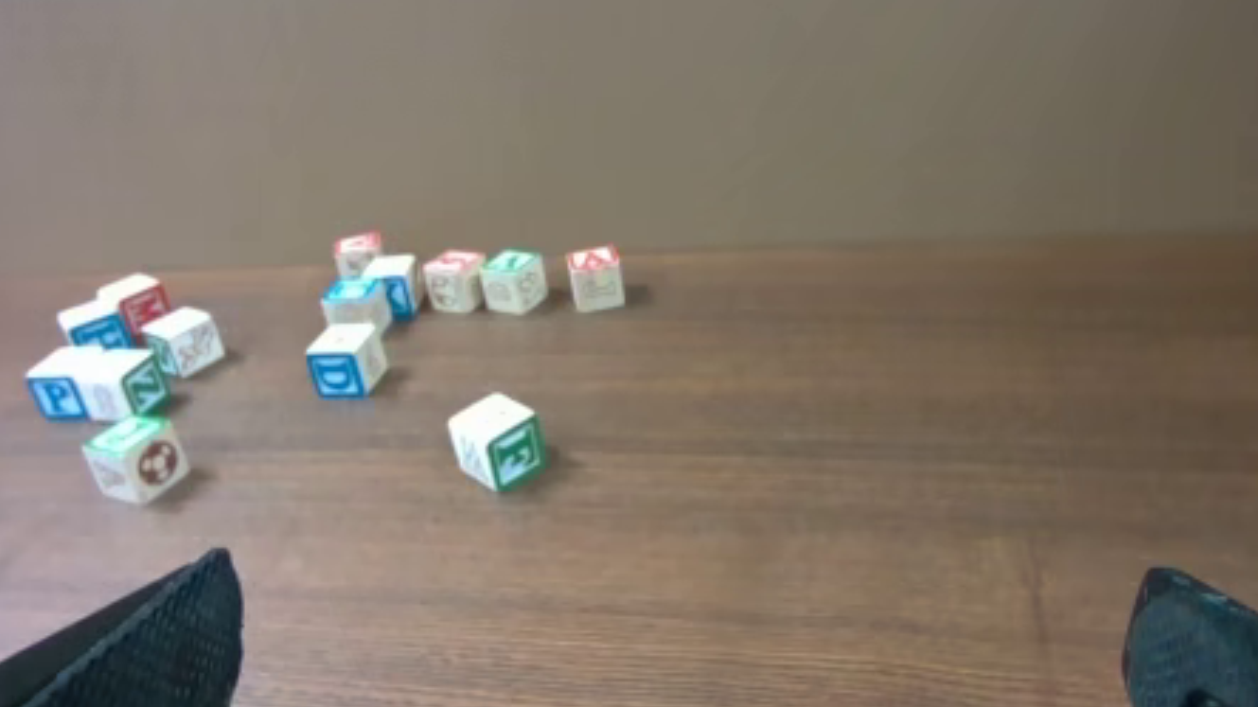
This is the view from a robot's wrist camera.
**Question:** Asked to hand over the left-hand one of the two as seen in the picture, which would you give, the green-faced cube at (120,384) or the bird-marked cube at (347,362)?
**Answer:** the green-faced cube

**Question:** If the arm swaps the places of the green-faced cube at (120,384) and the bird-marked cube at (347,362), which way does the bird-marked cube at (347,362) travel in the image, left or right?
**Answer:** left

